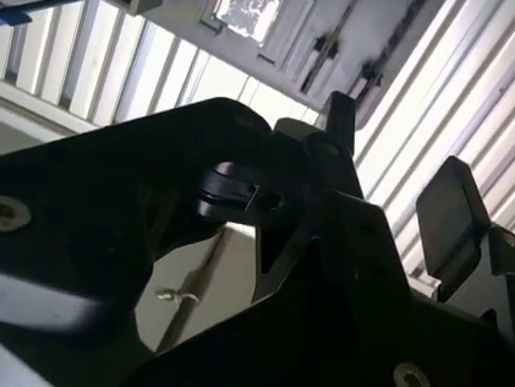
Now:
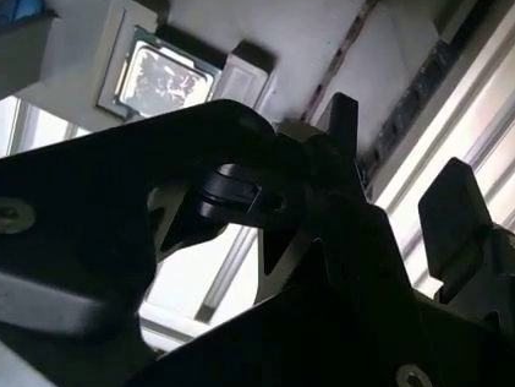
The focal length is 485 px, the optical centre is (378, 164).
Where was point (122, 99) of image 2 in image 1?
[218, 16]
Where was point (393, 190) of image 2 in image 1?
[397, 87]
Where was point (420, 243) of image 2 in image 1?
[415, 132]
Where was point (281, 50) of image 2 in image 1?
out of view
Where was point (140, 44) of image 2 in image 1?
out of view
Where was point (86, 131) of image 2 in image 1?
[186, 44]
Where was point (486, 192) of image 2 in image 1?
[460, 92]
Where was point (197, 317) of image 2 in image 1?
hidden
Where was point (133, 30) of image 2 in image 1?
out of view
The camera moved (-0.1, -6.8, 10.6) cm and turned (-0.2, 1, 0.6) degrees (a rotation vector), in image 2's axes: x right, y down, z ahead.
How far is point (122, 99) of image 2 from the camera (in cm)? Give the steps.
Match in image 1: (218, 16)
Lens distortion: small
Without the rotation = (218, 16) rotated by (0.2, -1, -0.6) degrees = (207, 15)
Parallax in x = 207 − 122 = 85 px
Pixels from centre = 207 − 378 = -171 px
Depth = (focal length × move right − pixels from centre × move ahead) / parallax = (485 × (-0.1) − (-171) × 10.6) / 85 = (-48.5 − (-1812.6)) / 85 = 1764.1 / 85 = 20.8 cm
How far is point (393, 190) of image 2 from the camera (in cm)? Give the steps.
Match in image 1: (397, 87)
Lens distortion: small
Without the rotation = (397, 87) rotated by (0.2, -1, -0.6) degrees = (388, 85)
Parallax in y = 85 − 190 = -105 px
Pixels from centre = 85 − 164 = -79 px
Depth = (focal length × move down − pixels from centre × move ahead) / parallax = (485 × (-6.8) − (-79) × 10.6) / (-105) = (-3298 − (-837.4)) / (-105) = -2460.6 / (-105) = 23.4 cm
